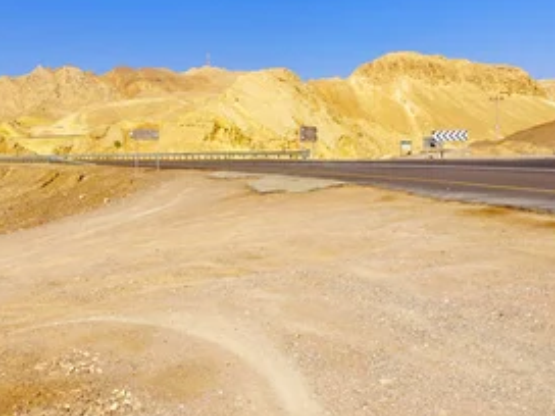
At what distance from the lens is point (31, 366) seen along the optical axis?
5.75 m

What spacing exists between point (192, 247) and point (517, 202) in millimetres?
8049

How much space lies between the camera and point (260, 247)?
10.9 m

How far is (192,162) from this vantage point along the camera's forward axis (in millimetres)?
48062

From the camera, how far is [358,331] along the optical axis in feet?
20.5

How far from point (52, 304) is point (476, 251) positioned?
6148 mm

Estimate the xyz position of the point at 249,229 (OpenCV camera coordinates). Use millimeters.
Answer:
(-614, 431, 12994)

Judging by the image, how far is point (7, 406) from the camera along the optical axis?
4.88 metres

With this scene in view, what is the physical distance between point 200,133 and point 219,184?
140ft

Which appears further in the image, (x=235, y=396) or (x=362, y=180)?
(x=362, y=180)

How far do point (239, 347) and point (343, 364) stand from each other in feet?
3.51

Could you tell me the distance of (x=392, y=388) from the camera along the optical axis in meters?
4.90

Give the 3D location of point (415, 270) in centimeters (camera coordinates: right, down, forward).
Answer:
(185, 82, 854)

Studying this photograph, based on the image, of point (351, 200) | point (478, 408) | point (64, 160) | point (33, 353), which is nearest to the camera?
point (478, 408)

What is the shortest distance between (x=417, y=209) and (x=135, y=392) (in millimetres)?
10494

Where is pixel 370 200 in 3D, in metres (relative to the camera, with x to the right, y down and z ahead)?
(2.47, -0.23, 16.73)

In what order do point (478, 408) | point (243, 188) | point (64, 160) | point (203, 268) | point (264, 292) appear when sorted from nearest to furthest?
point (478, 408) → point (264, 292) → point (203, 268) → point (243, 188) → point (64, 160)

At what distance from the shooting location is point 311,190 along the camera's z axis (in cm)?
2033

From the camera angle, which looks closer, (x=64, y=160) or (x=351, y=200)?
(x=351, y=200)

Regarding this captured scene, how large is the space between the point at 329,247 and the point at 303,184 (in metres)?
12.3

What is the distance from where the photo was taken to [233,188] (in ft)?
74.1

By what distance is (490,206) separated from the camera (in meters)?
14.3

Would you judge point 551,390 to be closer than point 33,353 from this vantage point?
Yes
